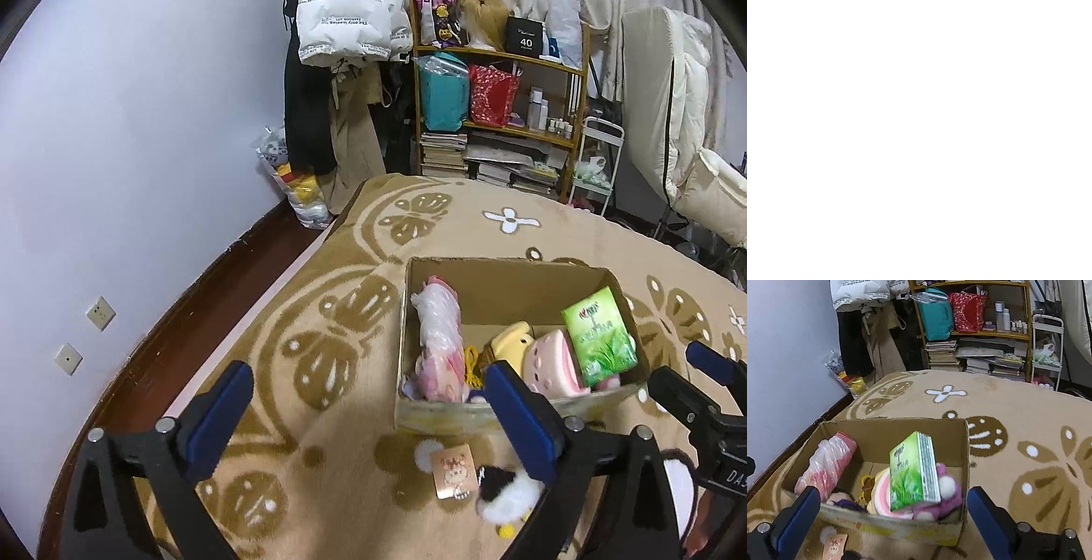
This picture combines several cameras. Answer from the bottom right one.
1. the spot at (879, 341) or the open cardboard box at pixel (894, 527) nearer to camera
open cardboard box at pixel (894, 527)
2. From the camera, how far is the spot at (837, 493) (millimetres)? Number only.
254
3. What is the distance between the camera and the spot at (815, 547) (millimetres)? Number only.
221
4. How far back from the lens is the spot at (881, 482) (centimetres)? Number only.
21
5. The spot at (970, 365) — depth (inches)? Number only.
46
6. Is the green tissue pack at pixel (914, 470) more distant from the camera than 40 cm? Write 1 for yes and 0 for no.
0
